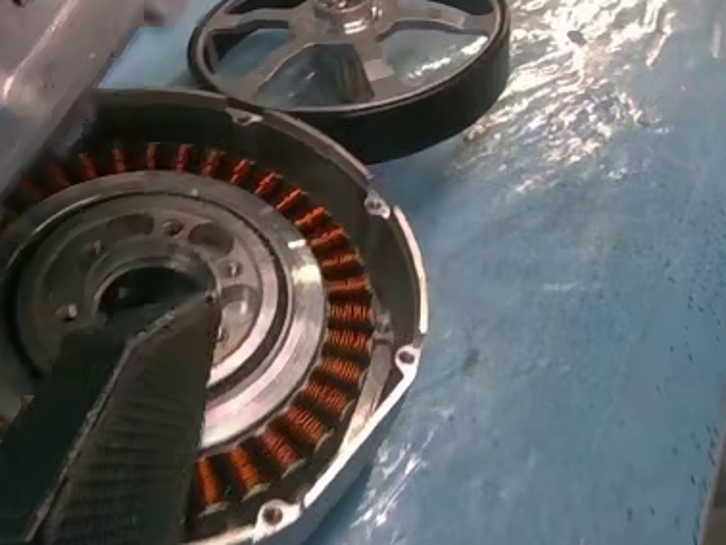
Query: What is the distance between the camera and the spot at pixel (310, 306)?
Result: 0.134 m
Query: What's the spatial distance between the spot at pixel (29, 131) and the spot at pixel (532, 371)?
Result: 0.116 m
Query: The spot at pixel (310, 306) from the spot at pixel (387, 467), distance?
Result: 0.040 m
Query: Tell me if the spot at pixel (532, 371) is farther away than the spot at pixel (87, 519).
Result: yes
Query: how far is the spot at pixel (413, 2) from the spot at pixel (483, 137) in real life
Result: 0.044 m
